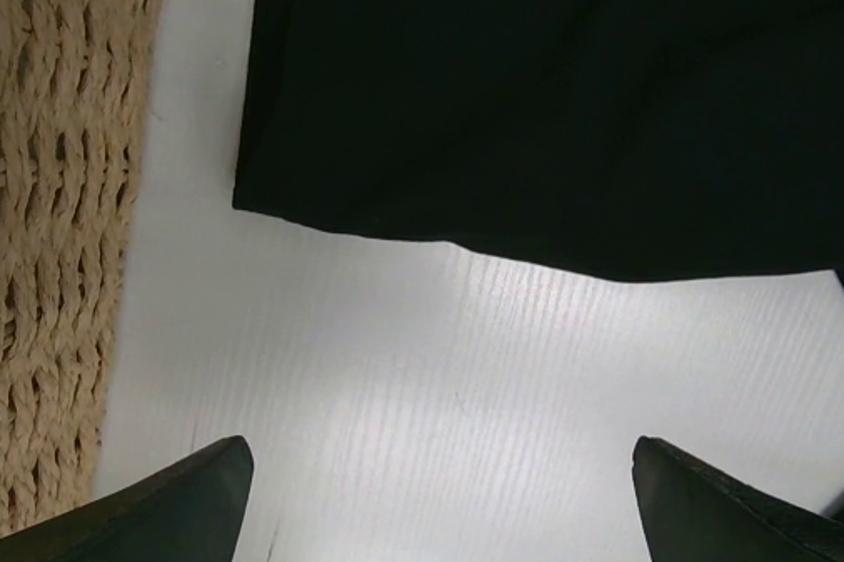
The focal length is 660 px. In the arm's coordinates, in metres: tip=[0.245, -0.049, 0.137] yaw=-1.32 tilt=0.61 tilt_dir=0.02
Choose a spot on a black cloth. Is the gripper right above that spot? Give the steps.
Black cloth: at (639, 124)
Spot straight below the gripper: (396, 330)
Gap right in the image ~ 0.094 m
Gap up in the image ~ 0.079 m
Image right, in the arm's axes = (cos(yaw), sin(yaw)) = (cos(-1.32), sin(-1.32)) = (0.248, -0.969)
Image up, in the arm's axes = (-sin(yaw), cos(yaw)) = (0.969, 0.248)
Move = gap right * image right + gap up * image up = 0.094 * (0.248, -0.969) + 0.079 * (0.969, 0.248) = (0.100, -0.071) m
New position = tip + move = (0.245, -0.049) + (0.100, -0.071) = (0.345, -0.120) m
Length of the move = sqrt(0.100**2 + (-0.071)**2) = 0.123 m
Lined up (within 0.02 m)? 0.123 >= 0.02, so no
